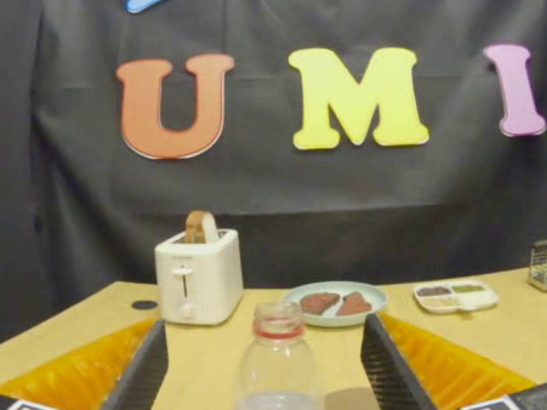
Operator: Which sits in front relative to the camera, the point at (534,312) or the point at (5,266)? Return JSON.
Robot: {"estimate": "point at (534,312)"}
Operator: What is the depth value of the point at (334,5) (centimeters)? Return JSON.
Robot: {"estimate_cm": 94.8}
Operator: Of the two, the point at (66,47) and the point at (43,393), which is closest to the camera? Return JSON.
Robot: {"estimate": "point at (43,393)"}
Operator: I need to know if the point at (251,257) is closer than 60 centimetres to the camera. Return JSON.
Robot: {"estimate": false}
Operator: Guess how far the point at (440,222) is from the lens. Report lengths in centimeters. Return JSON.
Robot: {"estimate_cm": 92.8}
